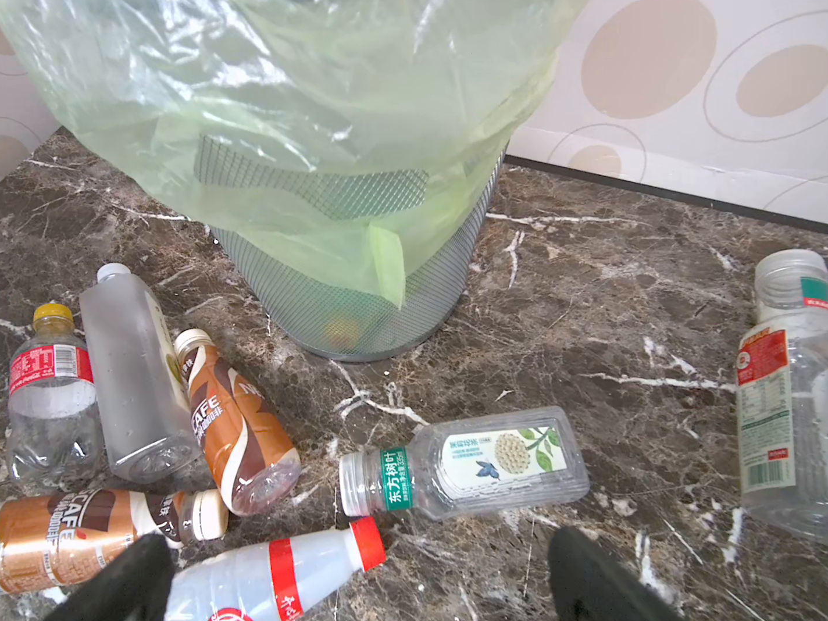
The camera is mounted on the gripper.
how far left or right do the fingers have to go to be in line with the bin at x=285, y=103 It comes to 2.1 cm to the left.
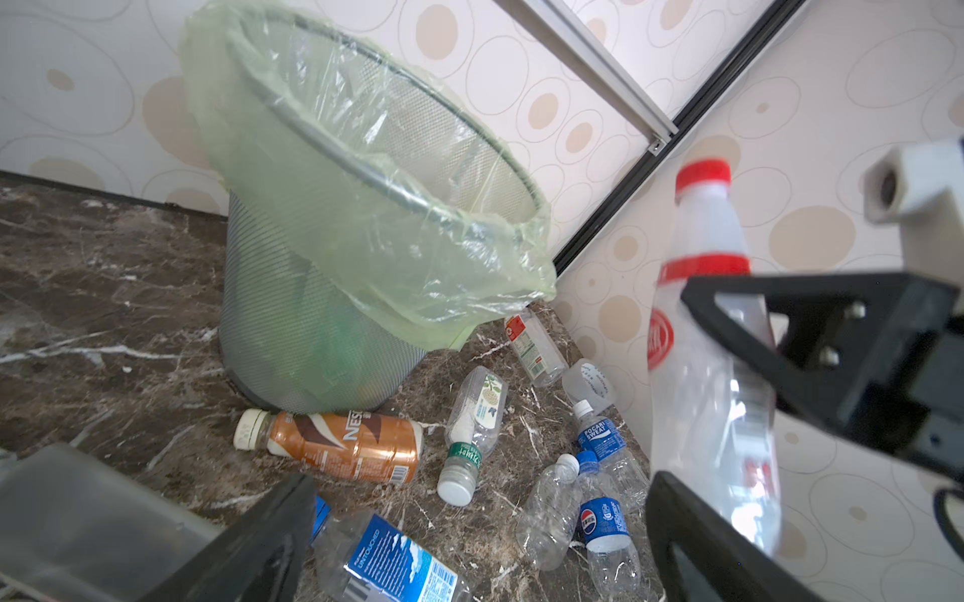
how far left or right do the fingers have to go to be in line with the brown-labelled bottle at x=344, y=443 It comes to 12.0 cm to the left.
